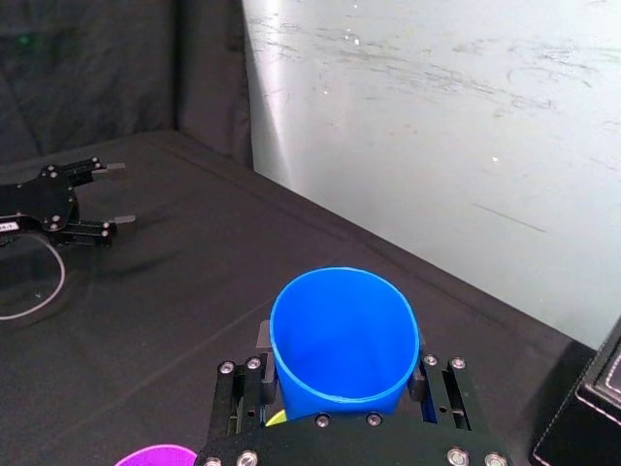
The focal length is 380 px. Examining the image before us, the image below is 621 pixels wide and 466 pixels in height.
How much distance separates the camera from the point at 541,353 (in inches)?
13.91

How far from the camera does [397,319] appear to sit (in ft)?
0.561

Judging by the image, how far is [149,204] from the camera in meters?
0.573

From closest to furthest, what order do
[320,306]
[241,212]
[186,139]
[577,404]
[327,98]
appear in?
[320,306]
[577,404]
[241,212]
[186,139]
[327,98]

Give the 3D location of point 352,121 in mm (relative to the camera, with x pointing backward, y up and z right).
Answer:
(-815, 250, 82)

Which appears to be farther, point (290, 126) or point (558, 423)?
point (290, 126)

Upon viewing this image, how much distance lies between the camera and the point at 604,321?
58.4 centimetres

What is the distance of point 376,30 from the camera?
0.688 m

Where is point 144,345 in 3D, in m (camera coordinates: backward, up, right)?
(-0.359, -0.100, -0.161)

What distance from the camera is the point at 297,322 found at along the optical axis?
181 mm

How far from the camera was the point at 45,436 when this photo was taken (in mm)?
287

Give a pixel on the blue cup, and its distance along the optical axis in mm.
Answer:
(345, 341), 190 mm

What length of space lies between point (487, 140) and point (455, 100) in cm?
8.5

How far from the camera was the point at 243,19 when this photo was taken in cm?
88.3

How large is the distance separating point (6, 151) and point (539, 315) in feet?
3.231

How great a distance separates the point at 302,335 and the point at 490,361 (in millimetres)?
241

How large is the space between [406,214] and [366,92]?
25.8 centimetres

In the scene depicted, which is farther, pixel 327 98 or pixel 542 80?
pixel 327 98
